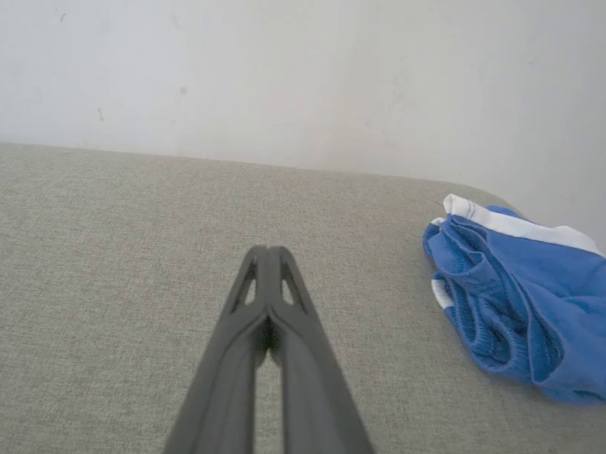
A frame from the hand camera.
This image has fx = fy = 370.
Is it the point at (252, 111) or the point at (219, 12) that's closer to the camera?
point at (219, 12)
I want to know how far the point at (341, 31) is from the camera. I need it in meters. Digits only.
0.465
What's the distance from my viewpoint to the point at (332, 62) in meters? Digits only.
0.488
Give the depth of the point at (416, 67) relative to the camera. I need it in meters. Digits only.
0.499
Give an estimate of the distance between the point at (252, 111) and the point at (385, 405). I need it in meters. Digits only.
0.426
